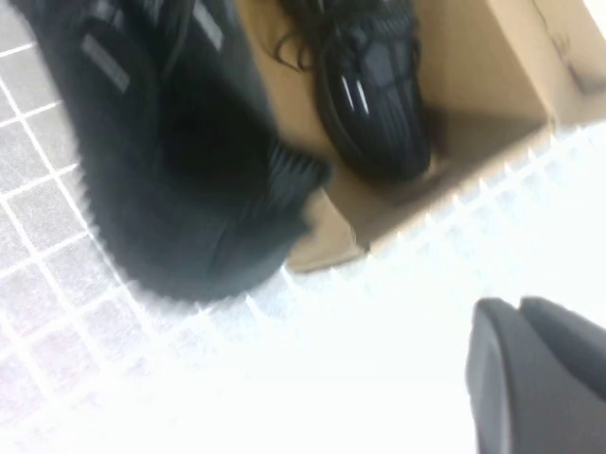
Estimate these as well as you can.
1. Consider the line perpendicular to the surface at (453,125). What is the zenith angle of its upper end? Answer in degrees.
88
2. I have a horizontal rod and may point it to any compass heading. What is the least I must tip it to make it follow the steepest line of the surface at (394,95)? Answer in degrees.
22
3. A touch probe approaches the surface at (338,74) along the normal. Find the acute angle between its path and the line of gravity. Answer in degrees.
80
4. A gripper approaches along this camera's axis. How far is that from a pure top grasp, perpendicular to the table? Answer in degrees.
26
